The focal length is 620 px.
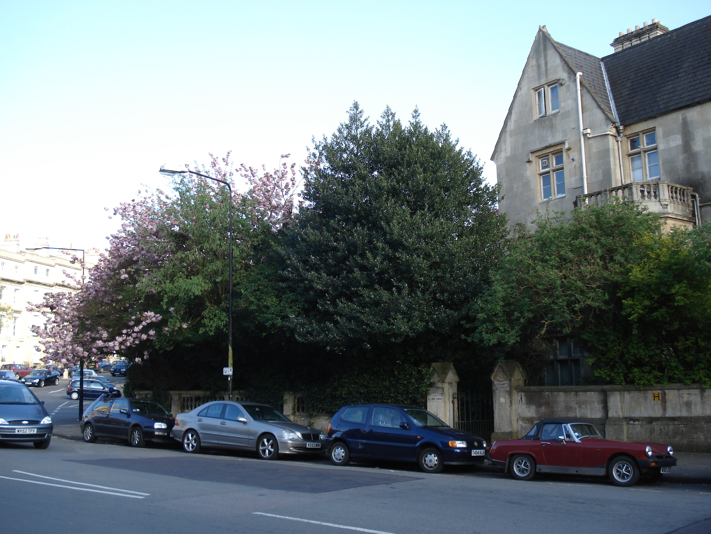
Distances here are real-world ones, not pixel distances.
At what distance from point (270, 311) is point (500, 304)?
6.86 meters

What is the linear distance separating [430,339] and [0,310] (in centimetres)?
4535

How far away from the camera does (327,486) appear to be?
10.7 m

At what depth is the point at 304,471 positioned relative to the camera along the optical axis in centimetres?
1312

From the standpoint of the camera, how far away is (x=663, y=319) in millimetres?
14758

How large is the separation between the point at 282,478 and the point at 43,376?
153 feet

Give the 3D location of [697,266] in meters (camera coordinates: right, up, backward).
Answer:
(7.35, 0.02, -13.34)

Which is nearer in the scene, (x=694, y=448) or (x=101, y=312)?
(x=694, y=448)

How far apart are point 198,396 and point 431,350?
10188mm

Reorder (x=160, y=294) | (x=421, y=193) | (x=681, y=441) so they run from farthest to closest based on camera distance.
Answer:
1. (x=160, y=294)
2. (x=421, y=193)
3. (x=681, y=441)

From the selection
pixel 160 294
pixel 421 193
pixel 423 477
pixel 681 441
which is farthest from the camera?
pixel 160 294

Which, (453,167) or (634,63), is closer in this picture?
(453,167)

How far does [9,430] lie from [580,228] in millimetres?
15301

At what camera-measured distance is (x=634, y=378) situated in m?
15.2

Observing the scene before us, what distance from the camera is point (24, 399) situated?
16859 millimetres

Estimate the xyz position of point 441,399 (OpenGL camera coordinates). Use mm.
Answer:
(2457, -3763, -17656)

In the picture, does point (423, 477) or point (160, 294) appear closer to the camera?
point (423, 477)

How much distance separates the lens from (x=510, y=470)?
41.7 ft

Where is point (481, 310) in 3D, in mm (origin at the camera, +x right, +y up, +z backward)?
(3326, -1147, -16453)

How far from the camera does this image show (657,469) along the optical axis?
10.9 m

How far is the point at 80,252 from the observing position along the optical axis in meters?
64.9

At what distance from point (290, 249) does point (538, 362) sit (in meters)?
9.05

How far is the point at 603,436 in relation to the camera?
14945 mm
